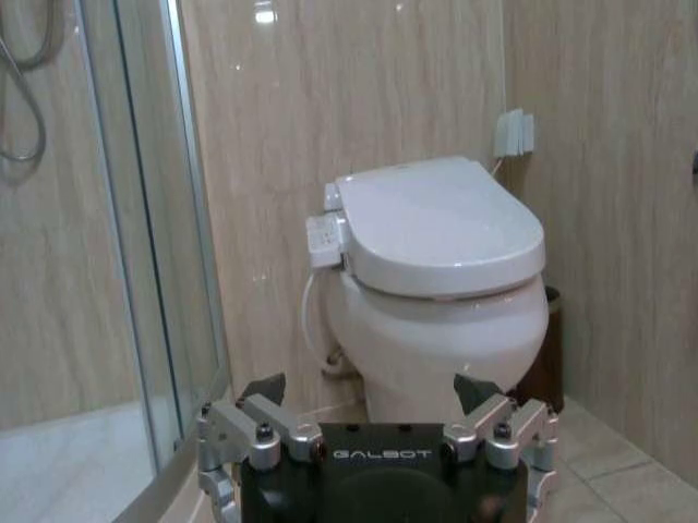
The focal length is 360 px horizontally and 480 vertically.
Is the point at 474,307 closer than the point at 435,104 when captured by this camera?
Yes

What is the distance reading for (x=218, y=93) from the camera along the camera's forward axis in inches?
38.54

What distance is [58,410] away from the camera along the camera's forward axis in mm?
973

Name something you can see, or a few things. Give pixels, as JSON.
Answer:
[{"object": "toilet", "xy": [442, 256]}, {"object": "dark bin", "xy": [545, 360]}]

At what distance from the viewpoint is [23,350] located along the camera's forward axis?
0.951 meters

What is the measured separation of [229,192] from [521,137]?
0.844 m

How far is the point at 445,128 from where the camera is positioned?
1.076 metres

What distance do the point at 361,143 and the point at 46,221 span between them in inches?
34.17

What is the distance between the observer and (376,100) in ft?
3.416

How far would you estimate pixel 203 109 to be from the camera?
3.215 feet

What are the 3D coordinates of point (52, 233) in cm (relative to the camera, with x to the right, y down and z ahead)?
(-79.8, -6.8, 93.7)

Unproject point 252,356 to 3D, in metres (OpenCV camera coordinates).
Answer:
(-0.302, 0.202, 1.073)

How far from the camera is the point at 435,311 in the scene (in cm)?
53.4

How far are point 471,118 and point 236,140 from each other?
2.309 ft

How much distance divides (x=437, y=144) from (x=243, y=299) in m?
0.683

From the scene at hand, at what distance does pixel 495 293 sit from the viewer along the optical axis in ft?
1.690

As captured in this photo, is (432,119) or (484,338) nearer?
(484,338)
